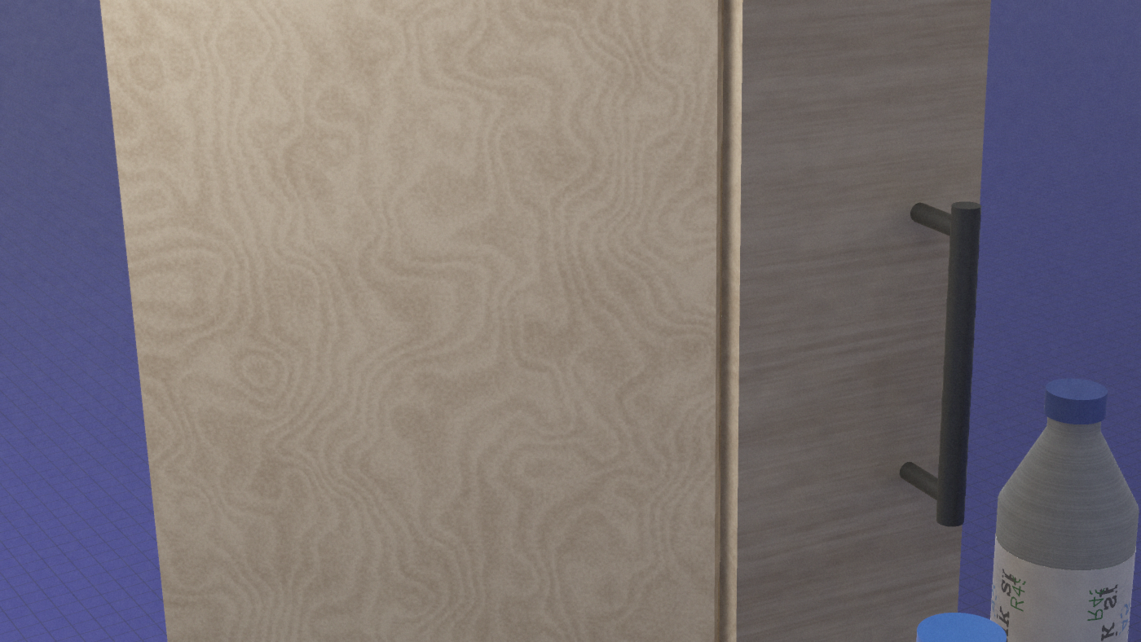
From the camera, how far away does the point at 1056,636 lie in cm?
90.3

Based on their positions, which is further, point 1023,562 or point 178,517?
point 1023,562

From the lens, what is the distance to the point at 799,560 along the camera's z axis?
726mm

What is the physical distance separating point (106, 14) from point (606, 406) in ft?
0.801

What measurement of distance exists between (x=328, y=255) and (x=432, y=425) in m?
0.080

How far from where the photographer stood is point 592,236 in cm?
68.2

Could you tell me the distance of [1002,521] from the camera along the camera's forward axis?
0.912 metres

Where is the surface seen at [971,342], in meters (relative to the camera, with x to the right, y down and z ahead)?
(0.153, 0.008, 0.685)

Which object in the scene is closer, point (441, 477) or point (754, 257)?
point (754, 257)

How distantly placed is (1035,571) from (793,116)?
1.124 ft

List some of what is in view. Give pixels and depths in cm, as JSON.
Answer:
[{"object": "bottle", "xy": [1066, 529], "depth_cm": 88.4}]

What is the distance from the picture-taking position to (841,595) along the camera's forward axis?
2.431ft

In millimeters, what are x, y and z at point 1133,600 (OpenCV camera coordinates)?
(350, 174, 1115)

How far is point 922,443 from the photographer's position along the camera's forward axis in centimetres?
73.5

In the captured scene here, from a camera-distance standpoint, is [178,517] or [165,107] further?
[178,517]

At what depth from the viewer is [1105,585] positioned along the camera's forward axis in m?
0.894

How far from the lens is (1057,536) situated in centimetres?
88.6

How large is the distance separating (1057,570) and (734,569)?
0.250 m
